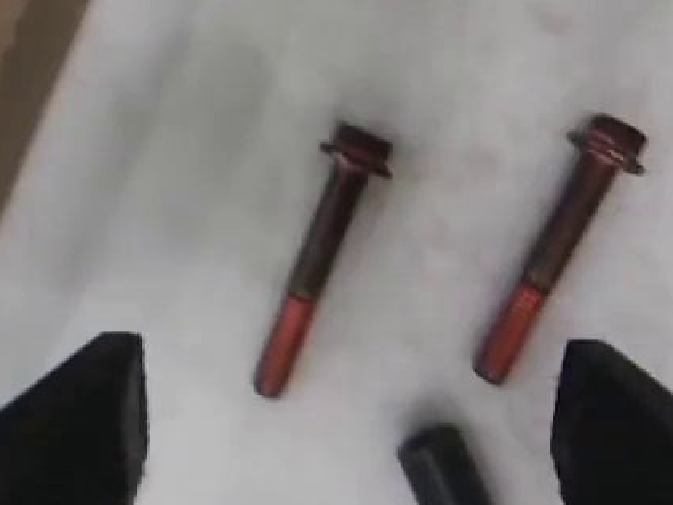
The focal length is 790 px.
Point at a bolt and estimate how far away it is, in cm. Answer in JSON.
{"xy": [318, 262], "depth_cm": 20.9}
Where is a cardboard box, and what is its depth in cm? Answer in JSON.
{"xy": [0, 128], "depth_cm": 19.8}
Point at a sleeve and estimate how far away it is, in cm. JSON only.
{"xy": [454, 504], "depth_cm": 19.8}
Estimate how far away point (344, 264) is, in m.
0.22
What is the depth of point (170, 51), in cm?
22.2
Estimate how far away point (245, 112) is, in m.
0.22
